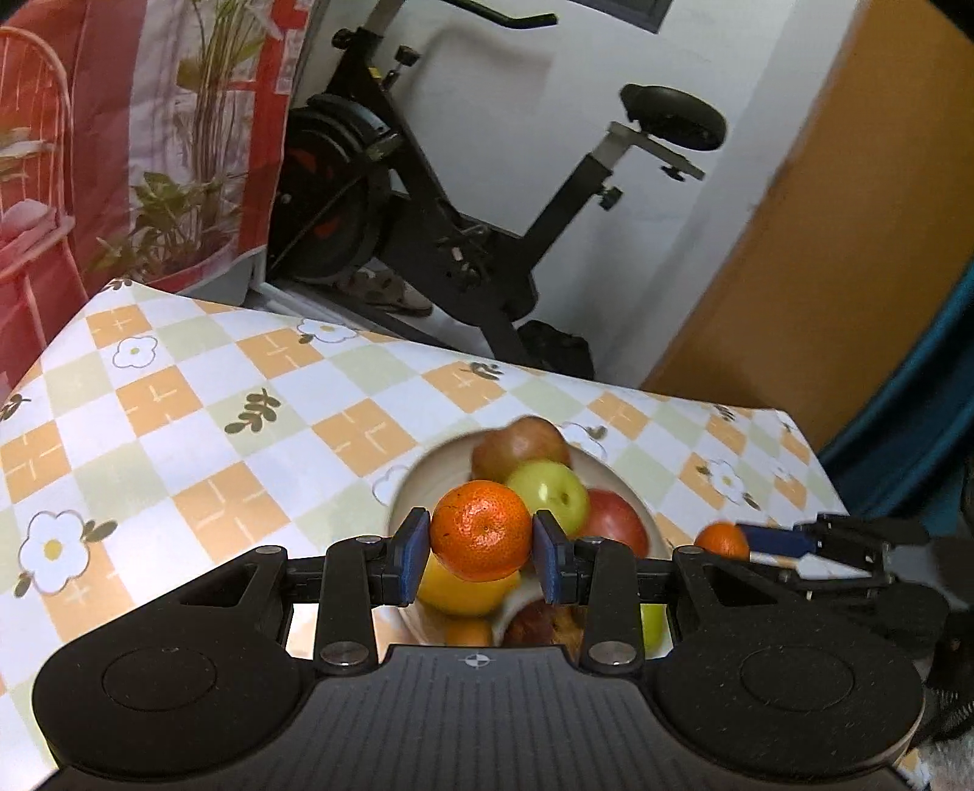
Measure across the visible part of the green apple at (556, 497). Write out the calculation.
Real span ≈ 4.6 cm
Edge pixels: (522, 464), (584, 525)
Span in the image = √((584 - 522)² + (525 - 464)²) = 87 px
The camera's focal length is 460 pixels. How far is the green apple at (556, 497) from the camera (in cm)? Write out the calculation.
Depth = focal length · real span / span in the image = 460 · 4.6 / 87 = 24.3 cm
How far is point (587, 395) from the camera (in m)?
0.432
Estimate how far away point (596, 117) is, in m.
0.903
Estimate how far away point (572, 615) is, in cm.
19.7
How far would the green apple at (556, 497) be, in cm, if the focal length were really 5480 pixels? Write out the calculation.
Depth = focal length · real span / span in the image = 5480 · 4.6 / 87 = 289.7 cm
